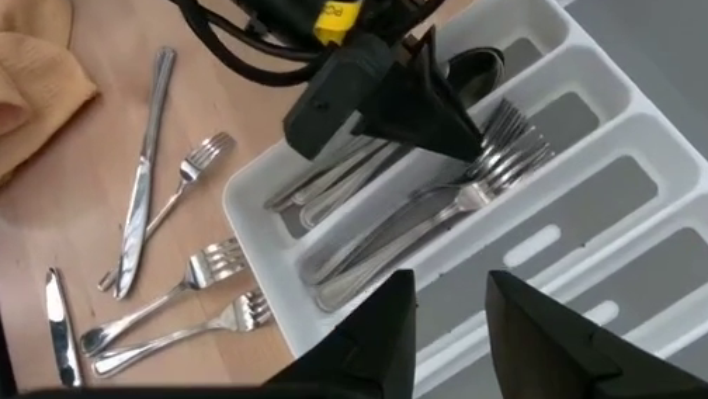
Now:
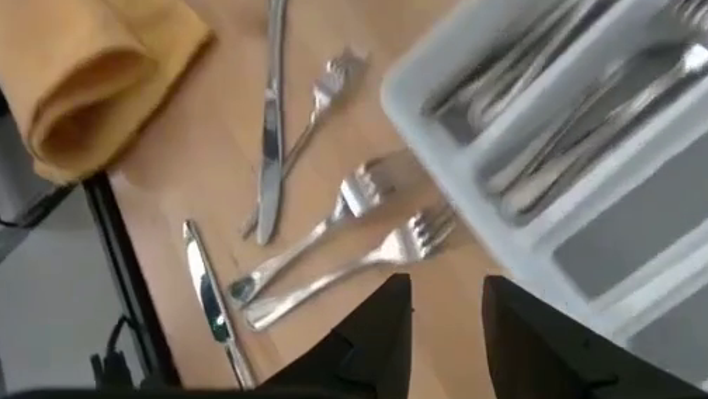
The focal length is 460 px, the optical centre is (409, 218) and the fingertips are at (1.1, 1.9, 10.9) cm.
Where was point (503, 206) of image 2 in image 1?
[317, 295]
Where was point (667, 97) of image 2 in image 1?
[444, 226]
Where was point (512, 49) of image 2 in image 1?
[335, 168]
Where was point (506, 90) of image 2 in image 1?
[331, 200]
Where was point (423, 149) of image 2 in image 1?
[252, 243]
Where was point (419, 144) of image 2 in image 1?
[249, 238]
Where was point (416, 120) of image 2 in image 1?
[255, 215]
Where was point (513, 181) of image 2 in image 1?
[327, 276]
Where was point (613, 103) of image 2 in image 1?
[406, 224]
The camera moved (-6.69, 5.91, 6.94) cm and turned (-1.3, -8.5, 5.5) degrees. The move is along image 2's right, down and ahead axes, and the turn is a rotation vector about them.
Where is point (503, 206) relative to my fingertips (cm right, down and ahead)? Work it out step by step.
Same point in image 1: (317, 295)
Lens distortion: small
With the camera's turn undone = (317, 295) rotated by (1.3, 8.5, -5.5) degrees = (394, 288)
Shift in x = 394 − 503 = -109 px
Pixels from centre = 394 − 409 = -15 px
Depth = (focal length × move right − pixels from centre × move ahead) ÷ shift = (460 × (-6.69) − (-15) × 6.94) ÷ (-109) = (-3077.4 − (-104.1)) ÷ (-109) = -2973.3 ÷ (-109) = 27.3 cm
Right of the camera = (x − centre x) × depth ÷ focal length = (503 − 409) × 27.3 ÷ 460 = 5.6 cm
Down from the camera = (y − centre y) × depth ÷ focal length = (206 − 218) × 27.3 ÷ 460 = -0.7 cm
From the fingertips = (right, down, depth) − fingertips = (5.6, -0.7, 27.3) − (1.1, 1.9, 10.9) = (4.5, -2.6, 16.4) cm
Would closing now pinch that exact spot? no
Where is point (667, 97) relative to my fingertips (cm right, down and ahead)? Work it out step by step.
Same point in image 1: (444, 226)
Lens distortion: small
With the camera's turn undone = (444, 226) rotated by (1.3, 8.5, -5.5) degrees = (514, 209)
Shift in x = 514 − 667 = -153 px
Pixels from centre = 514 − 409 = 105 px
Depth = (focal length × move right − pixels from centre × move ahead) ÷ shift = (460 × (-6.69) − 105 × 6.94) ÷ (-153) = (-3077.4 − 728.7) ÷ (-153) = -3806.1 ÷ (-153) = 24.9 cm
Right of the camera ≈ 14.2 cm
Down from the camera ≈ -6.6 cm
From the fingertips = (right, down, depth) − fingertips = (14.2, -6.6, 24.9) − (1.1, 1.9, 10.9) = (13.1, -8.5, 14.0) cm
Would closing now pinch that exact spot? no
